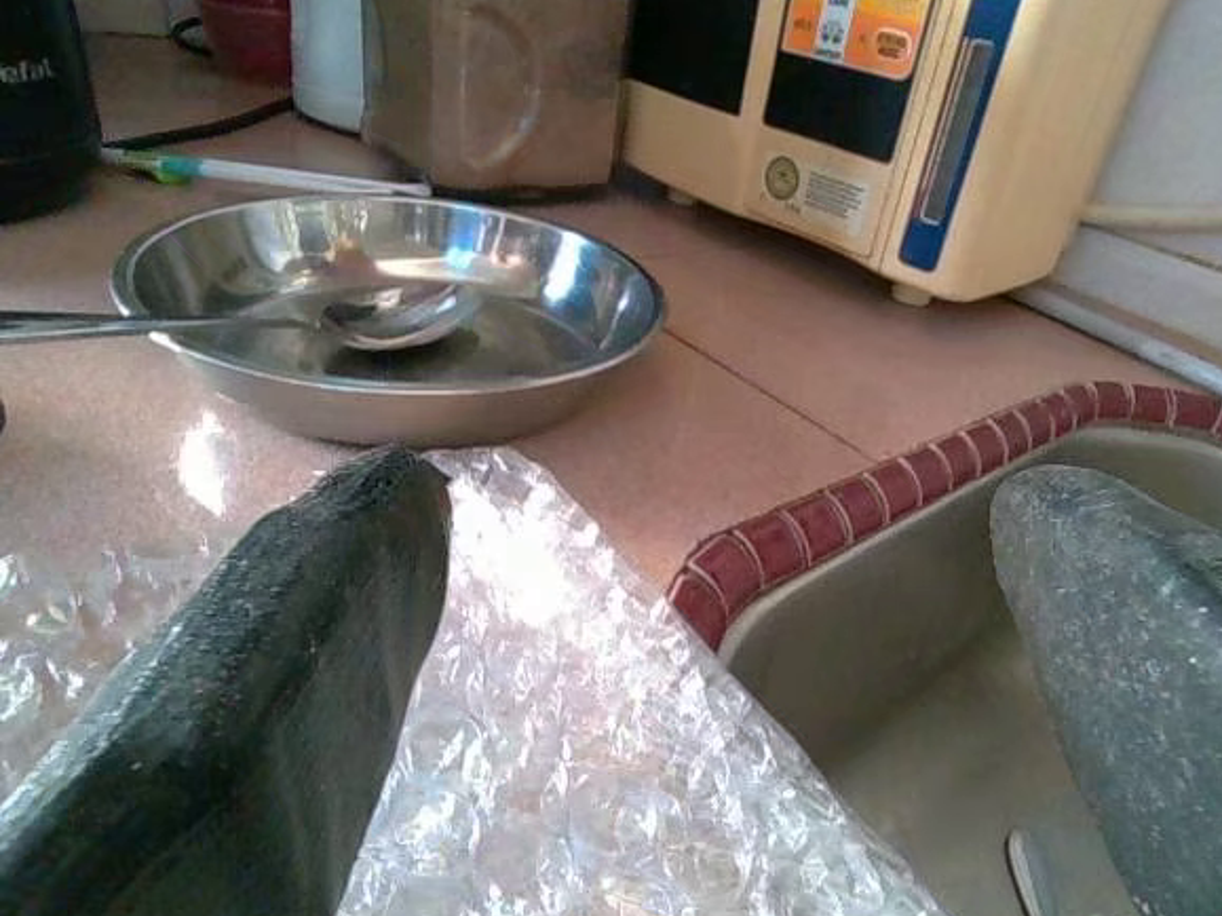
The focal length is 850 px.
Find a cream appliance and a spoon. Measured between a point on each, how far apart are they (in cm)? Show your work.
Cream appliance: at (917, 117), depth: about 33.5 cm
Spoon: at (395, 317), depth: about 28.9 cm
Difference across the image: about 21.1 cm
Depth difference = 33.5 - 28.9 = 4.6 cm
Straight-line distance = sqrt(difference across the image^2 + depth difference^2) = sqrt(21.1^2 + 4.6^2) = 21.6 cm
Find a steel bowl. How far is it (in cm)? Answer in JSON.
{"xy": [570, 311], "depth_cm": 30.3}
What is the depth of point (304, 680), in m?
0.06
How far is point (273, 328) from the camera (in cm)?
27.5
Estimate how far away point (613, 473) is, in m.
0.24
